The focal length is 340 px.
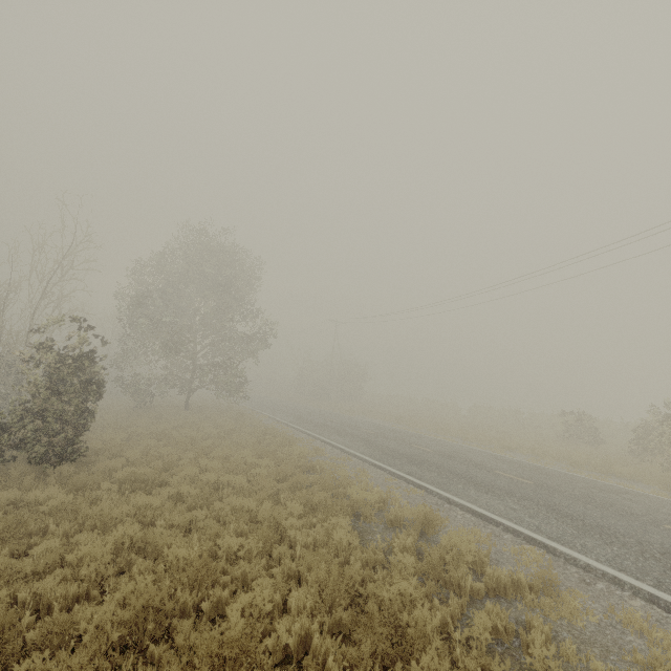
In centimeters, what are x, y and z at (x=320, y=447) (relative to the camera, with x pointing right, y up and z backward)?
(-77, -565, -1698)

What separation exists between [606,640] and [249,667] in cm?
504

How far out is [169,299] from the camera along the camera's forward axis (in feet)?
79.4

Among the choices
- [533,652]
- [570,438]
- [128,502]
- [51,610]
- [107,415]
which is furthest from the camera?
[570,438]

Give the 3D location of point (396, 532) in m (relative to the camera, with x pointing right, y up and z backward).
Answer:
(1.32, -4.24, -7.24)

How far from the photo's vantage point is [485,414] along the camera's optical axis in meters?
33.0

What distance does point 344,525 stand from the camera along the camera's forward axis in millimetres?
7344

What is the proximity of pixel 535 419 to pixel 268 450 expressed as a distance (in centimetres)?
2440

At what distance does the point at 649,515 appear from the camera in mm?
9172

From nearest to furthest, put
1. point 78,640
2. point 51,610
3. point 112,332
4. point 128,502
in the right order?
point 78,640
point 51,610
point 128,502
point 112,332

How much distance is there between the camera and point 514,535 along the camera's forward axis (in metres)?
8.01

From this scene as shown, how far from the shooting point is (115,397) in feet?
114

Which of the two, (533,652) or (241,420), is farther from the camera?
(241,420)

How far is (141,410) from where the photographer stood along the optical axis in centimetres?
2531

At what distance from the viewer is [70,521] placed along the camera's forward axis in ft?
25.2

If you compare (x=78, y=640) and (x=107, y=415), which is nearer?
(x=78, y=640)

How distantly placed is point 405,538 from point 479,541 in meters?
2.10

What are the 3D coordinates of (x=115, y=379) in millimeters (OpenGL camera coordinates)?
(-15395, -3050, -23516)

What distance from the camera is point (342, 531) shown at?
6867mm

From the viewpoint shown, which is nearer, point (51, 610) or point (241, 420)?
point (51, 610)

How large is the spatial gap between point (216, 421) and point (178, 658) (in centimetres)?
1841
